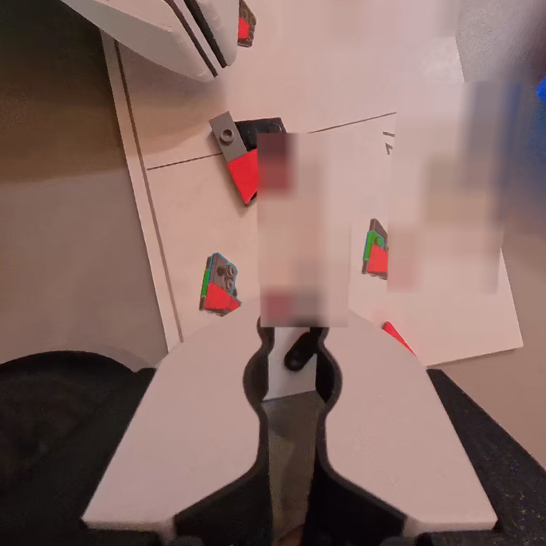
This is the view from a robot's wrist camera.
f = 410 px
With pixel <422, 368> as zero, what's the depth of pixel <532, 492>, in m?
-0.030
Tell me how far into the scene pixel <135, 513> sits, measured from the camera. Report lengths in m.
0.061
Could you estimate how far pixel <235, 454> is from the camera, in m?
0.070
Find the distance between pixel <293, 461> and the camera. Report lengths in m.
0.143
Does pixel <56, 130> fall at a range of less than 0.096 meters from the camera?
no
